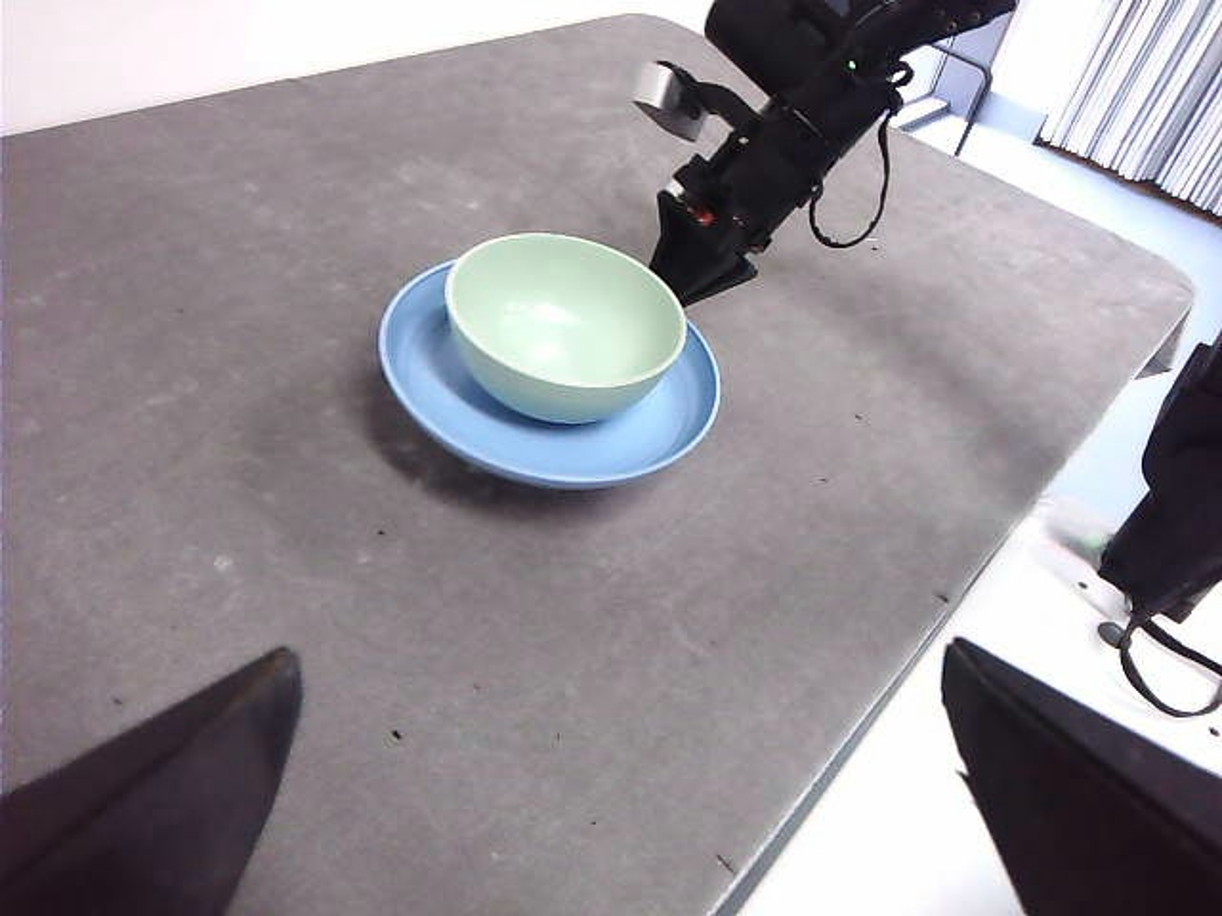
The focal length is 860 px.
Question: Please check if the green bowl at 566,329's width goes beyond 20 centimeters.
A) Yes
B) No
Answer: B) No

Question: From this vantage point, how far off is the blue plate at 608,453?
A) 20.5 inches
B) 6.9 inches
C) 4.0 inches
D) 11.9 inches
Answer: A) 20.5 inches

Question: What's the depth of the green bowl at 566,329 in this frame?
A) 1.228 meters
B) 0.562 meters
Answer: B) 0.562 meters

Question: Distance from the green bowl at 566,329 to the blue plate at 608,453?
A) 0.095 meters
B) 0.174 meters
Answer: A) 0.095 meters

